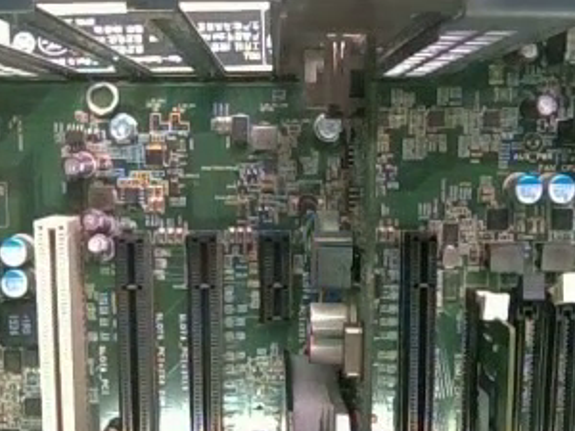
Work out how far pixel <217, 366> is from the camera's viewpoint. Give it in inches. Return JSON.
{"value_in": 8.7}
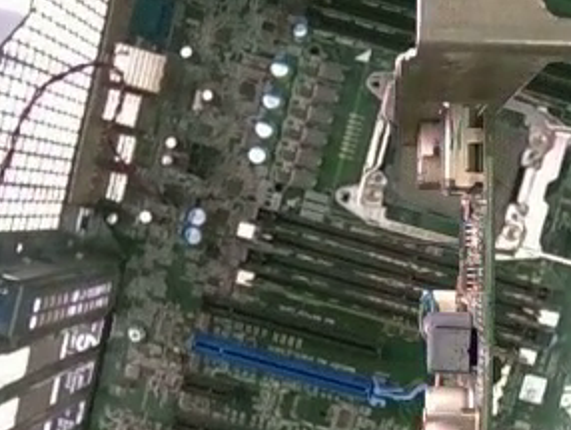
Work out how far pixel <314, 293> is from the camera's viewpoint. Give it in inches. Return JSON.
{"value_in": 15.1}
